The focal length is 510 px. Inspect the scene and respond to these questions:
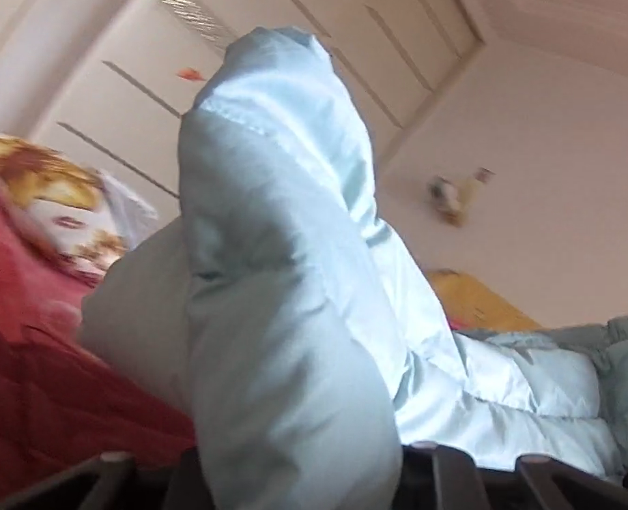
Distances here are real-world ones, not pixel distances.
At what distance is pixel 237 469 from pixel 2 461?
153 millimetres

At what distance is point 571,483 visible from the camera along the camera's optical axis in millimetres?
77

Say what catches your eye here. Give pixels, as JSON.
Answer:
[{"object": "pale blue padded jacket", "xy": [285, 303]}]

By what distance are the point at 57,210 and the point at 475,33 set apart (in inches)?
112.56

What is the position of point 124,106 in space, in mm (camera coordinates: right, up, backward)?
(-740, 597, -1851)

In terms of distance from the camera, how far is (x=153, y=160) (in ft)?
6.589

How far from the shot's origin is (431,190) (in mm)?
2320

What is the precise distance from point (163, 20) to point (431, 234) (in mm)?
1523

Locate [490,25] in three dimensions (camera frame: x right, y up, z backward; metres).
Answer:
(1.043, 1.408, -2.728)

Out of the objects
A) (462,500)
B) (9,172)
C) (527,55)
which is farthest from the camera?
(527,55)

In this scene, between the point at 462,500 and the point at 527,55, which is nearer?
the point at 462,500

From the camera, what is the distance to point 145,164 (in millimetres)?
1997

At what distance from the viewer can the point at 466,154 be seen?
2.470 metres

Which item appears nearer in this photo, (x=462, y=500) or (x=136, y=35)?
(x=462, y=500)

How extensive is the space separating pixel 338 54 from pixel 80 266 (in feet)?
6.887

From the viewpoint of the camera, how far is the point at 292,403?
3.44 inches

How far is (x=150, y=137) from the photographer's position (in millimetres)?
1966

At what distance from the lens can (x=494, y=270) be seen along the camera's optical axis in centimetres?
209.5
